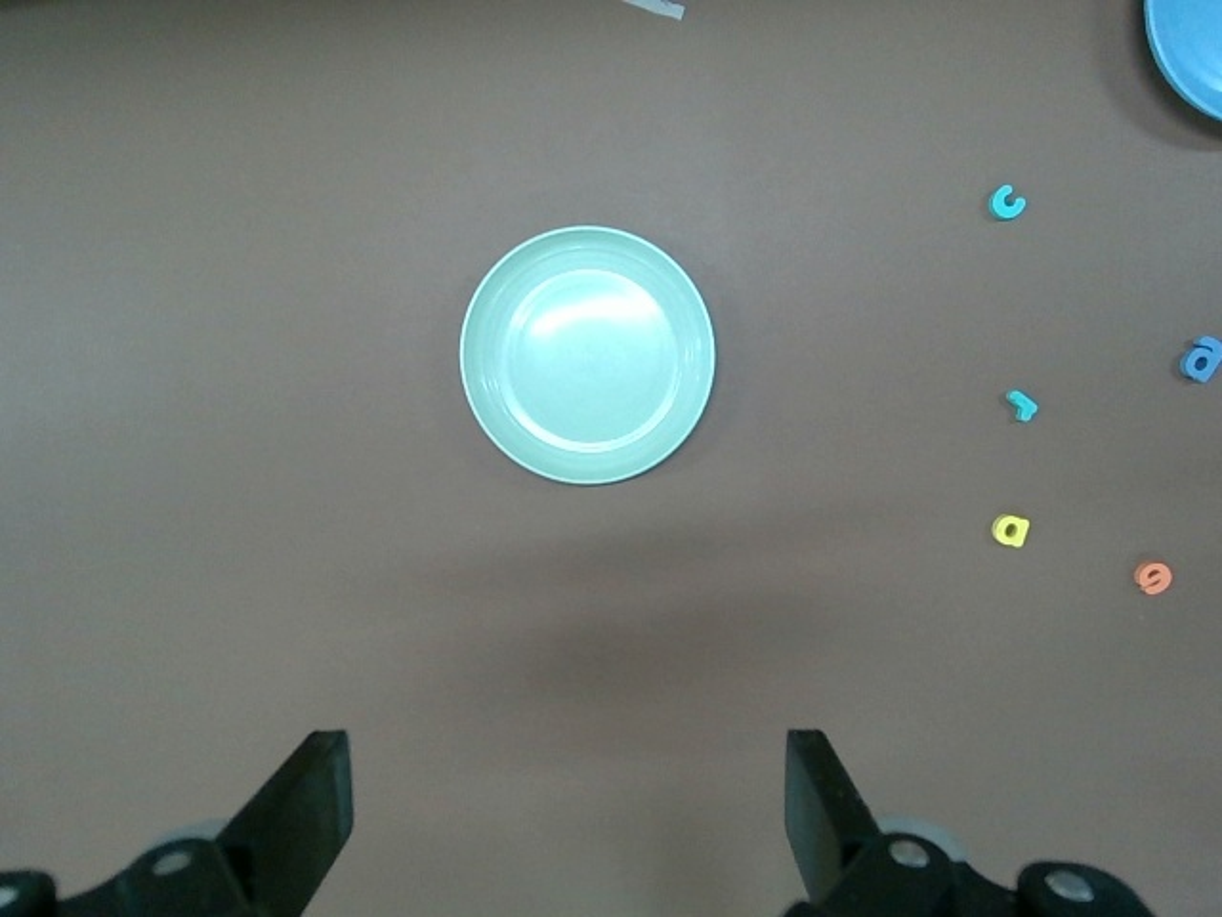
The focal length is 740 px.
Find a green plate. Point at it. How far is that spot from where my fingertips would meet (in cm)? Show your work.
Where the fingertips would meet: pixel (570, 746), depth: about 16.4 cm
Green plate: pixel (587, 358), depth: about 58.5 cm
Ahead = object depth - fingertip depth = 58.5 - 16.4 = 42.1 cm
Right of the fingertips: about -1.3 cm
Down from the fingertips: about -14.8 cm
Straight-line distance = sqrt(ahead^2 + right^2 + down^2) = sqrt(42.1^2 + (-1.3)^2 + (-14.8)^2) = 44.6 cm
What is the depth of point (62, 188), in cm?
58.5
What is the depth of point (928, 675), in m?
0.622
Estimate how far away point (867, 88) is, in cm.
56.3
